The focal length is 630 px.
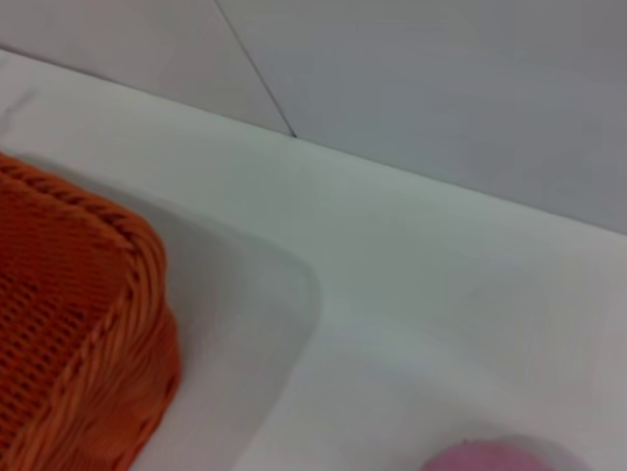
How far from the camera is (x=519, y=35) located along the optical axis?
0.299 meters

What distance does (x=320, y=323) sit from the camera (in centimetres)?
42.4

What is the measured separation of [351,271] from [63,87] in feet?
1.171

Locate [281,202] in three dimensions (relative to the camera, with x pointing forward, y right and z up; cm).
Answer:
(48.1, -2.4, 2.5)

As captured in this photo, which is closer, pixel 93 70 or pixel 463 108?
pixel 463 108

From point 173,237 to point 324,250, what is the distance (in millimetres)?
121

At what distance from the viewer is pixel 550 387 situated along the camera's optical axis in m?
0.369

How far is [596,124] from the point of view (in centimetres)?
32.8

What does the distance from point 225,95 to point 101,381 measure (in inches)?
10.42

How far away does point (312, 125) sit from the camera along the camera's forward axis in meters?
0.473

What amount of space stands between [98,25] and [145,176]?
0.396 ft

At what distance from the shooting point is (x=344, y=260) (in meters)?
0.444

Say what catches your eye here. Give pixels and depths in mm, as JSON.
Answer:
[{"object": "table", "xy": [418, 283], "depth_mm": 421}]

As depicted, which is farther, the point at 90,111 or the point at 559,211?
the point at 90,111

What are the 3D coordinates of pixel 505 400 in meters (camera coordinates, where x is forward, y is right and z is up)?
(0.372, 0.112, -0.096)

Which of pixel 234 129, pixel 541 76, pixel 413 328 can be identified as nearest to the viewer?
pixel 541 76

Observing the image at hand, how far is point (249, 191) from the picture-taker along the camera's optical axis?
19.44 inches

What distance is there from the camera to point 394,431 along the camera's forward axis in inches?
14.84
